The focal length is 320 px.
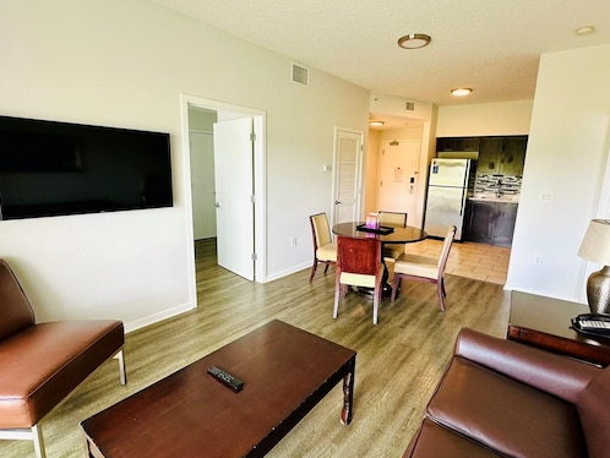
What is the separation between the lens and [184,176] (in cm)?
297

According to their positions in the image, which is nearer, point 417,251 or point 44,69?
point 44,69

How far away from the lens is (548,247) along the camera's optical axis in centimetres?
359

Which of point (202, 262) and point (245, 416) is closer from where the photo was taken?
point (245, 416)

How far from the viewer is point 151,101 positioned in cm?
265

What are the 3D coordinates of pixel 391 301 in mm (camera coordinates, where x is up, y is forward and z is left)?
(-805, 3520, -959)

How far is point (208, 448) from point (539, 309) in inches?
83.6

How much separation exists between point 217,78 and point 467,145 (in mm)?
5186

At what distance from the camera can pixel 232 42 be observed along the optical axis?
3.16 m

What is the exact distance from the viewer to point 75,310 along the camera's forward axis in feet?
8.10

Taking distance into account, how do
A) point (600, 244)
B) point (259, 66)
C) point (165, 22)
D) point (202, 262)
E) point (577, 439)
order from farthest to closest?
point (202, 262) → point (259, 66) → point (165, 22) → point (600, 244) → point (577, 439)

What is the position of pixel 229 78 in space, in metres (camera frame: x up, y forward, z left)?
(1.51, 3.20, 0.75)

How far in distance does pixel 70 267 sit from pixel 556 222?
4.70m

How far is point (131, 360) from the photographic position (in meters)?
2.42

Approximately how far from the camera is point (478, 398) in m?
1.39

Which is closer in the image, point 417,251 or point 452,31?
point 452,31

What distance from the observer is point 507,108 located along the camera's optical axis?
5.77 metres

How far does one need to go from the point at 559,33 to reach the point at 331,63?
2.27 meters

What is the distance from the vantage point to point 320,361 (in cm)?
169

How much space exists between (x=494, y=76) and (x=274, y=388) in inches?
186

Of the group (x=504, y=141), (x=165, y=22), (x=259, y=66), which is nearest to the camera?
(x=165, y=22)

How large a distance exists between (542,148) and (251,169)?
10.8 feet

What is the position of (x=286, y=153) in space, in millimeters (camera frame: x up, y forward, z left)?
(931, 3925, 231)
